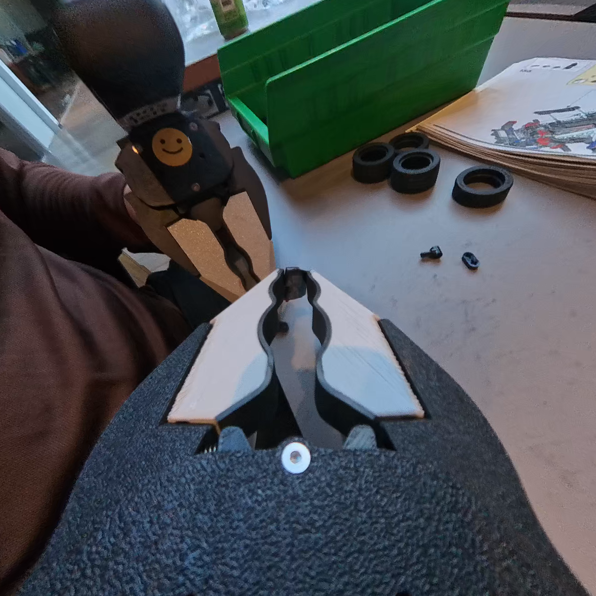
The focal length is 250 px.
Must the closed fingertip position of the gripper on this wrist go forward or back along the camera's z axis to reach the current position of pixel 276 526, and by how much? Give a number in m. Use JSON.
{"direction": "back", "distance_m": 0.110}

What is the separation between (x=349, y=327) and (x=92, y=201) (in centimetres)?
33.9

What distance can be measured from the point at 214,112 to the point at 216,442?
2.000 ft

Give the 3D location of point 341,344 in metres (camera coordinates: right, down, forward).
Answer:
(0.015, 0.016, 0.086)

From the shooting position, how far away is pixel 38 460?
0.520 ft

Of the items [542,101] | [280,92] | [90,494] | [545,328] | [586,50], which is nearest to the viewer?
[90,494]

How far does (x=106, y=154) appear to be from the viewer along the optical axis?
8.665ft

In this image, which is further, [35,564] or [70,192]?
[70,192]

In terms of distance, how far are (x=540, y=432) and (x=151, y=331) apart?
321 millimetres

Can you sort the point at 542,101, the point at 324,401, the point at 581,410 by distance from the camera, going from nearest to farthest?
1. the point at 324,401
2. the point at 581,410
3. the point at 542,101

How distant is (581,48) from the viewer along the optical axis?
314mm

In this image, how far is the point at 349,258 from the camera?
226 mm

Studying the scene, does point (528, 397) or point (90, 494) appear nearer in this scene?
point (90, 494)

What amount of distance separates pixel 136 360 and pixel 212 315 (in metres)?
0.12

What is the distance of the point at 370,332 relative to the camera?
91 mm

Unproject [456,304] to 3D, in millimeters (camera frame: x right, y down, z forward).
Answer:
(114, 4, 181)

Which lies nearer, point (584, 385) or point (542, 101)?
point (584, 385)

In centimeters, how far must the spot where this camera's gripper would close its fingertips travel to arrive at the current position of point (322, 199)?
16.2

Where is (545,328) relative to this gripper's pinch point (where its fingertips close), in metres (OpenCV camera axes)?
(0.157, 0.033, 0.006)

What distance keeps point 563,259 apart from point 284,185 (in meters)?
0.27

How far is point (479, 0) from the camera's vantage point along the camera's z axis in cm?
24.2

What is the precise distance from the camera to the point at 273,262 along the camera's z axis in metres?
0.20

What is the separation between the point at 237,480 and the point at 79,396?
0.21 m

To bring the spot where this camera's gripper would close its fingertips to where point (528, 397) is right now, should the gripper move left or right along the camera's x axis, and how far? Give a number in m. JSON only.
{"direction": "right", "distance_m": 0.131}

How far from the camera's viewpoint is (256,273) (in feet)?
0.62

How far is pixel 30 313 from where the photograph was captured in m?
0.20

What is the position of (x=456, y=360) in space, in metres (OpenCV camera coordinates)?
(0.102, 0.040, 0.161)
